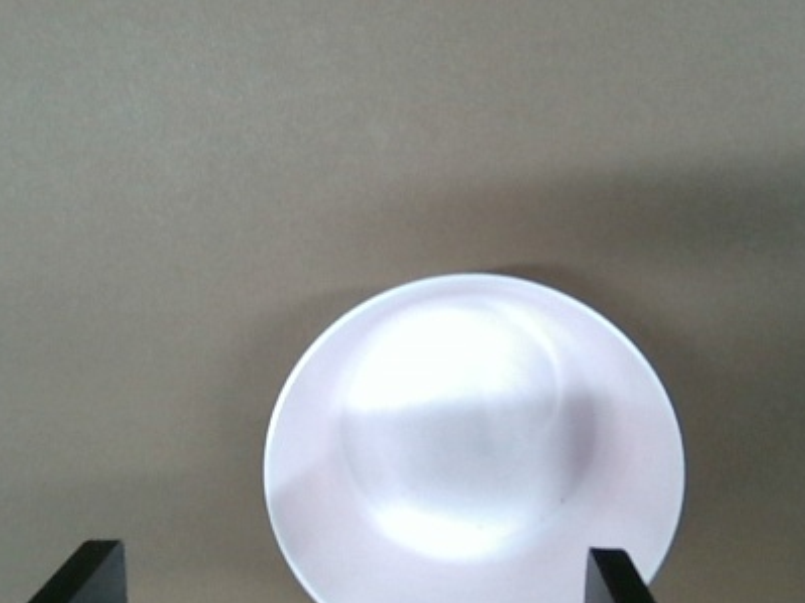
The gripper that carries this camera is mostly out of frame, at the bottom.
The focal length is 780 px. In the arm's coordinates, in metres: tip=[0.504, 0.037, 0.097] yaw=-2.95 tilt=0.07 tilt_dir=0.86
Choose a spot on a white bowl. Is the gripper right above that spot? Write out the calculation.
White bowl: pixel (473, 430)
Spot straight below the gripper: (391, 442)
Offset right in the image ≈ 0.028 m
Offset up in the image ≈ 0.003 m
Image right, in the arm's axes = (cos(yaw), sin(yaw)) = (cos(-2.95), sin(-2.95)) = (-0.982, -0.190)
Image up, in the arm's axes = (-sin(yaw), cos(yaw)) = (0.190, -0.982)
Move = offset right · image right + offset up · image up = 0.028 · (-0.982, -0.190) + 0.003 · (0.190, -0.982) = (-0.027, -0.008) m
Goal = tip + move = (0.504, 0.037) + (-0.027, -0.008) = (0.477, 0.029) m
Distance to move = √((-0.027)² + (-0.008)²) = 0.028 m
Lined up (within 0.02 m)? 0.028 ≥ 0.02, so no
